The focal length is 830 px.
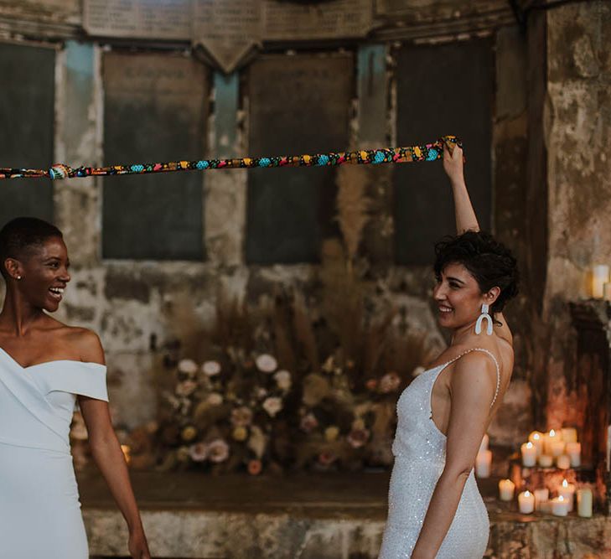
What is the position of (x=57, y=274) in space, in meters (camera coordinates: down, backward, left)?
(-0.01, -2.38, 0.71)

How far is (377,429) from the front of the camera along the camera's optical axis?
525 centimetres

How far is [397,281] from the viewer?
5973 millimetres

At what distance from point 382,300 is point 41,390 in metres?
3.95

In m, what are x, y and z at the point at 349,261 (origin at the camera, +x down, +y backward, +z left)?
(-0.13, -6.01, -0.32)

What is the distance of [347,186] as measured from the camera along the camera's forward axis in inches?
240

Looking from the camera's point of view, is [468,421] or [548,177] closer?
[468,421]

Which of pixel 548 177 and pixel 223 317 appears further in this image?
pixel 223 317

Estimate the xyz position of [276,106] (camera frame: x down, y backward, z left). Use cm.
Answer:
(-130, -625, 22)

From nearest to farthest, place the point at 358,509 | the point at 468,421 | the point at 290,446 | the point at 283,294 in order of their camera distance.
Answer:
the point at 468,421 → the point at 358,509 → the point at 290,446 → the point at 283,294

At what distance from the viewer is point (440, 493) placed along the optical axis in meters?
2.01

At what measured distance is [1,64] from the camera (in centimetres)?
591

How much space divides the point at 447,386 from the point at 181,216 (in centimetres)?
436

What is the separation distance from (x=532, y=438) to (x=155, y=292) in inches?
117

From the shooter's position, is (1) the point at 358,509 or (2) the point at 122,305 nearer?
(1) the point at 358,509

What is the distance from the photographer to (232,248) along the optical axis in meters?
6.21

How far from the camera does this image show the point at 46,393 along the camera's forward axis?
88.1 inches

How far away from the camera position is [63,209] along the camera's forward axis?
19.9ft

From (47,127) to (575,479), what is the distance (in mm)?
4294

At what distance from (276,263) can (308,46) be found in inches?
64.1

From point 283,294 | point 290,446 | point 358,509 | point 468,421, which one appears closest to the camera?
point 468,421

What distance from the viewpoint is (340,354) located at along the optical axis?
564cm

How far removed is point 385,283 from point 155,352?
1750 mm
